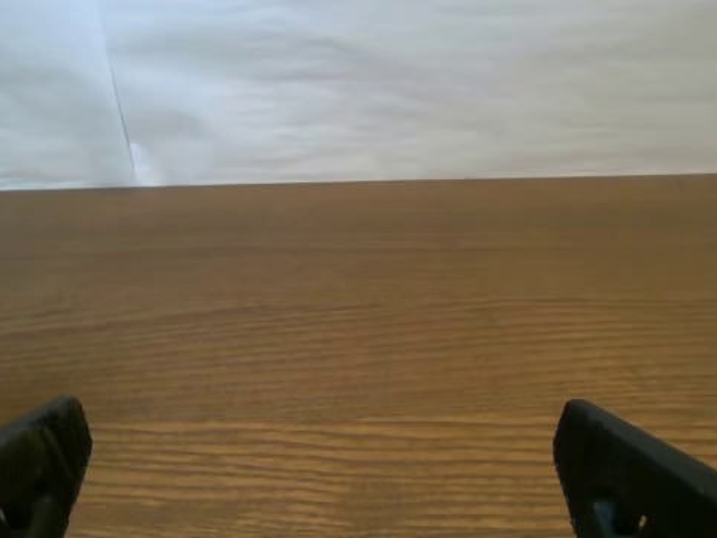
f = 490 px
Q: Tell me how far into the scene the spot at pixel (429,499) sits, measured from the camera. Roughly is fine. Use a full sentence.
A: The camera depth at the spot at pixel (429,499) is 27 centimetres.
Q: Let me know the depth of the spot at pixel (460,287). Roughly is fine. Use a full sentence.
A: From the lens, the spot at pixel (460,287) is about 44 centimetres away.
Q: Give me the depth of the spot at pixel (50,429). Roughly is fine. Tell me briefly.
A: The spot at pixel (50,429) sits 8 centimetres from the camera.
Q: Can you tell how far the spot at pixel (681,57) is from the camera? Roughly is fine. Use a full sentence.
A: Seen from the camera, the spot at pixel (681,57) lies at a depth of 59 centimetres.
